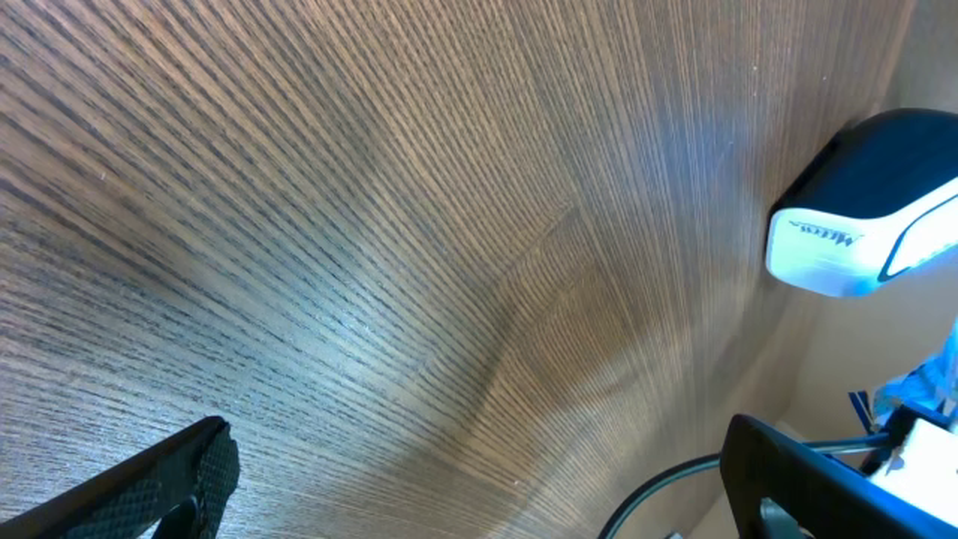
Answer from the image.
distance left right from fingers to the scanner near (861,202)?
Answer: About 21.7 centimeters right.
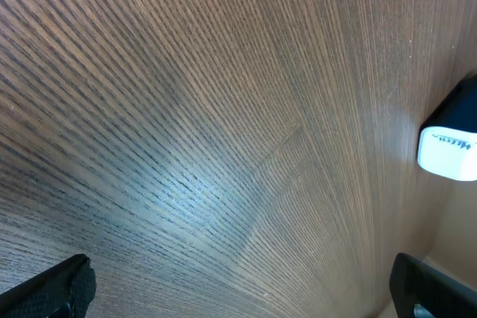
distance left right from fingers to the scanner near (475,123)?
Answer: About 21.7 centimeters right.
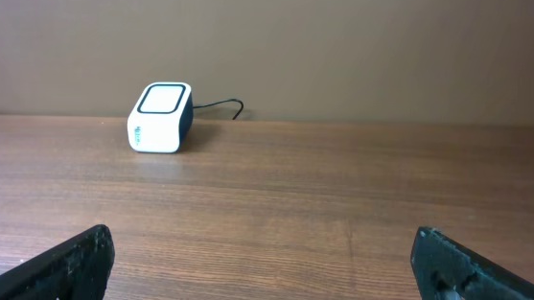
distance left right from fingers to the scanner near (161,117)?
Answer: About 16.8 centimeters left.
